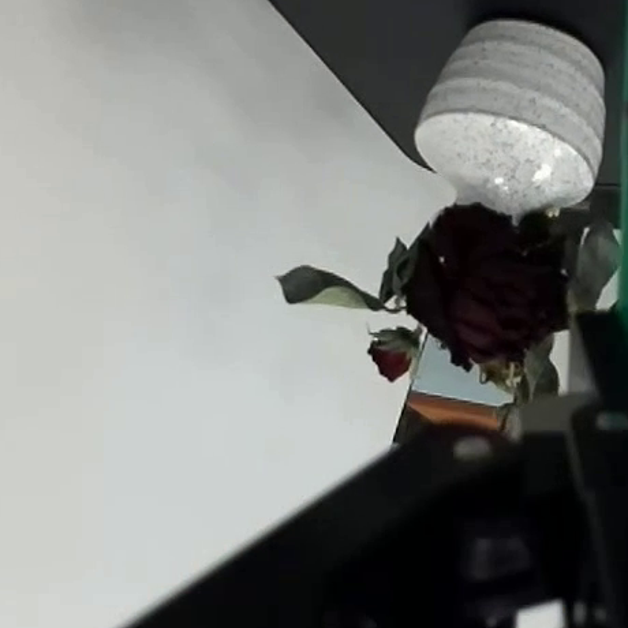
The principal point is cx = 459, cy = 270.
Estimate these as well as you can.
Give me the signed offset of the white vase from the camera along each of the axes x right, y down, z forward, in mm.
[20, -60, 374]
